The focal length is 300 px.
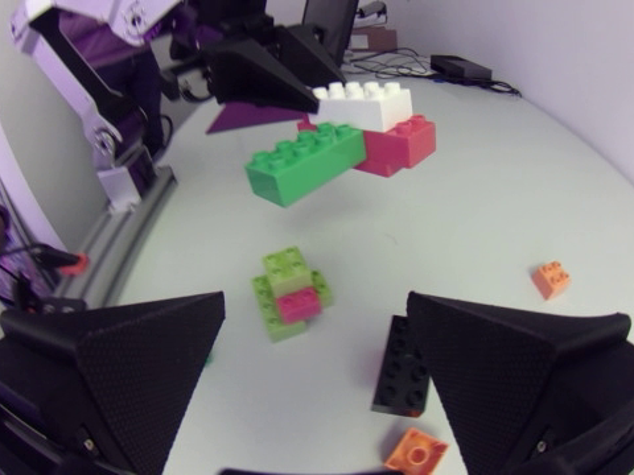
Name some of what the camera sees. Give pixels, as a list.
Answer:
- black brick (400,367)

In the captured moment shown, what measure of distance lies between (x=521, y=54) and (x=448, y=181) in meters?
0.686

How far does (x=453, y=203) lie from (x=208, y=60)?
320mm

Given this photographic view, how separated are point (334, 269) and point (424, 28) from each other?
1631 mm

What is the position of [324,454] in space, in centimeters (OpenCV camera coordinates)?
(0.5, 15.4, 17.2)

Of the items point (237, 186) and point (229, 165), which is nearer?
point (237, 186)

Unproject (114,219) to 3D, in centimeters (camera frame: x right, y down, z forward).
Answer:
(-27.7, -2.1, 34.3)

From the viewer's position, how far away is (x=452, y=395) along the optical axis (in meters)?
0.077

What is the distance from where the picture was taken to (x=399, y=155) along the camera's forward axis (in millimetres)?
156

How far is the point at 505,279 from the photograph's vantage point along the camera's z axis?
0.262 metres

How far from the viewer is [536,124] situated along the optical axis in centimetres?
53.6

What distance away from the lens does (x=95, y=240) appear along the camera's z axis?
0.314m

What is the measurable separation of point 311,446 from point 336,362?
0.073 meters

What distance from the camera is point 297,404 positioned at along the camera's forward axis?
203mm

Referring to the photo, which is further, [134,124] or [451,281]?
[134,124]

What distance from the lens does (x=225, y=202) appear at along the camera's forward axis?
1.342 feet

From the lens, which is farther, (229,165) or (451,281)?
(229,165)

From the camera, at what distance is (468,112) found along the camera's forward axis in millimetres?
584
